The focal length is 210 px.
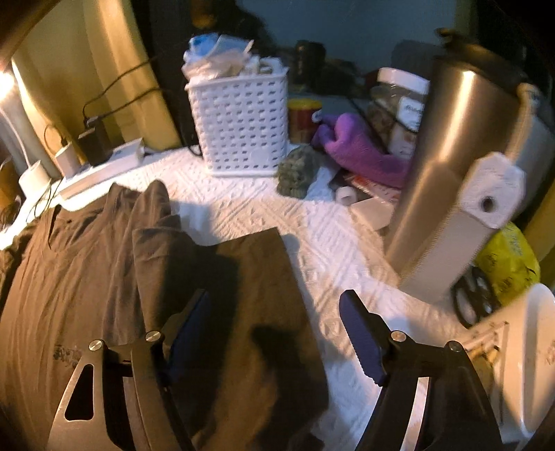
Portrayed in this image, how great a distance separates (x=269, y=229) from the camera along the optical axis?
0.176m

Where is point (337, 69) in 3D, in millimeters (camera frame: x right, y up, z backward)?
(125, 343, -325)

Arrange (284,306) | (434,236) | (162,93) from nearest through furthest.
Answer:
1. (434,236)
2. (284,306)
3. (162,93)

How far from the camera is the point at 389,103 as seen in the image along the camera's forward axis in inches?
6.83

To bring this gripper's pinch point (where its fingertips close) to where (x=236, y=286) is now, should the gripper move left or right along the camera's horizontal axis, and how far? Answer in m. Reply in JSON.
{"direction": "left", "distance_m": 0.030}

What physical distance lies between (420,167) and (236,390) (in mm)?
166

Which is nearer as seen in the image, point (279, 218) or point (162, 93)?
point (279, 218)

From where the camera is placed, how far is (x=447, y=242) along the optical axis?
0.083 metres

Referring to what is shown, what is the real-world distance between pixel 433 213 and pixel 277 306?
0.112m

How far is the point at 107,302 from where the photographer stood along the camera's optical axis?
0.124 meters

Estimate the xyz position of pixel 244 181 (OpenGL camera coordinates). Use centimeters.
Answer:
(-3.5, 6.1, -22.9)

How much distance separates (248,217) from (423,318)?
0.172m

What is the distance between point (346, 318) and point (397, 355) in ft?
0.137

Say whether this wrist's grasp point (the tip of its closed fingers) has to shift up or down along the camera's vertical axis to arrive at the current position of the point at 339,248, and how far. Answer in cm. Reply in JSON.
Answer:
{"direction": "up", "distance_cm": 2.8}

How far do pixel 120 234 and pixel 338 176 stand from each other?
0.790 feet

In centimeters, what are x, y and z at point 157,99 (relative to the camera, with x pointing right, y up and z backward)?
(-16.8, 19.5, -22.1)

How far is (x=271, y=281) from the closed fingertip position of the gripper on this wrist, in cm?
2.2

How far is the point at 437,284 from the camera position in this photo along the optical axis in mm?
102

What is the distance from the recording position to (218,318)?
13.4cm

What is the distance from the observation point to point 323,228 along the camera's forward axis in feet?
0.597

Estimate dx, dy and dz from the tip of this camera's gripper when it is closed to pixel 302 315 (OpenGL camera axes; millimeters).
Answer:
(16, -14, -4)

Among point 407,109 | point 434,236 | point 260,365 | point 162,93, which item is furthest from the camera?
point 162,93

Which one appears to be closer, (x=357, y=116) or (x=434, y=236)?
(x=434, y=236)

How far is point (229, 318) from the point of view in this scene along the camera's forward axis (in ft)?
0.440

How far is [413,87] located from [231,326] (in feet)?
0.913

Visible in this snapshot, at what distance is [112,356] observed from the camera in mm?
56
